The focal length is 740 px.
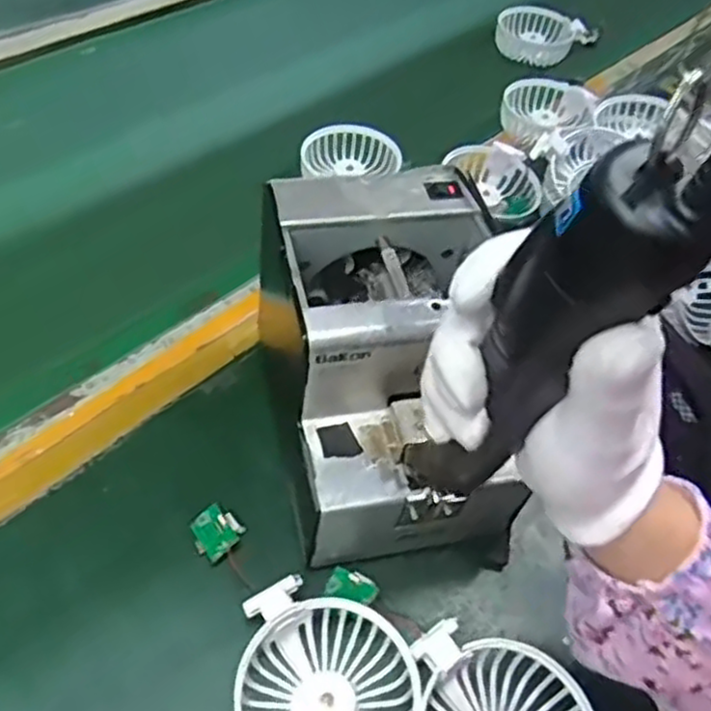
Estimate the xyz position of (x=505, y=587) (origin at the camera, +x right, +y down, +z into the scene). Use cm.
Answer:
(8.8, 13.5, 43.9)

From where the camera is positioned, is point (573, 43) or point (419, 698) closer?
point (419, 698)

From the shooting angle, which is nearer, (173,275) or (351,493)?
(351,493)

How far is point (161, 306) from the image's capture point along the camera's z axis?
575mm

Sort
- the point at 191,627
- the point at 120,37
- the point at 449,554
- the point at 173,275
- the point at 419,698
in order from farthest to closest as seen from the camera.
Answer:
1. the point at 120,37
2. the point at 173,275
3. the point at 449,554
4. the point at 191,627
5. the point at 419,698

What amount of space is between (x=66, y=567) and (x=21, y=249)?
275mm

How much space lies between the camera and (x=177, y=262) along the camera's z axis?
571 mm

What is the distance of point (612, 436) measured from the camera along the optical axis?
22.8cm

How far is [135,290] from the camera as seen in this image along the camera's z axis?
0.575 meters

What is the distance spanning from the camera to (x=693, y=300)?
22.57 inches

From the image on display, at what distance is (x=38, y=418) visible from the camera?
47.3cm

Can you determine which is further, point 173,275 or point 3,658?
point 173,275

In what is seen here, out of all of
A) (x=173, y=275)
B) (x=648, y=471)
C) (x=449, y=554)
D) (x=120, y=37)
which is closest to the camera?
(x=648, y=471)

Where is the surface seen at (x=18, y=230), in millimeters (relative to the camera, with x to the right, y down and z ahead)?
(-270, -101, 582)

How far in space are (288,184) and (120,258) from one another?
22.5cm

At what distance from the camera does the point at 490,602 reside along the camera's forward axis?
0.435m

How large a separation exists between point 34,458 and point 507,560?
0.972 ft

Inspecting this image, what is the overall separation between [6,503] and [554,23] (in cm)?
71.8

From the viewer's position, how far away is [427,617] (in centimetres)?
41.9

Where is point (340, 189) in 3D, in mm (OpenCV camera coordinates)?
(-9, -94, 412)

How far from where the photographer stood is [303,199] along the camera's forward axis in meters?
0.405

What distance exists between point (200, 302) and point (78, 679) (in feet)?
0.915

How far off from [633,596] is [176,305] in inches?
15.58
